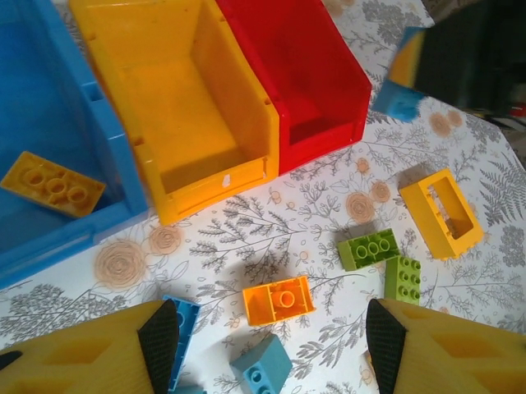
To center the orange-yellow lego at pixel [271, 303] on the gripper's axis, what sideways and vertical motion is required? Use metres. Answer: Right 0.002 m and down 0.121 m
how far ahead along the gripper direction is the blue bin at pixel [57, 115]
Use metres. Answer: About 0.213 m
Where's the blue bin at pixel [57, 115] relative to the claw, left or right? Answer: Left
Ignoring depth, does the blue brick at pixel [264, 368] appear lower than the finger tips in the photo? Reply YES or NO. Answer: YES
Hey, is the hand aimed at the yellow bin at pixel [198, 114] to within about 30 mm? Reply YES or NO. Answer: NO
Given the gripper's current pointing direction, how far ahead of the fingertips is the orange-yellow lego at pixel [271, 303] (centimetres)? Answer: About 12.9 cm
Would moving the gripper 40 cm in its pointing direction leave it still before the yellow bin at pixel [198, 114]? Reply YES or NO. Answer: NO
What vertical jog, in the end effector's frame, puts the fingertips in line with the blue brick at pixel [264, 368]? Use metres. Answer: Down 0.157 m
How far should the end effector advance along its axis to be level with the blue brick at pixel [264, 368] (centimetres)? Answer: About 9.6 cm
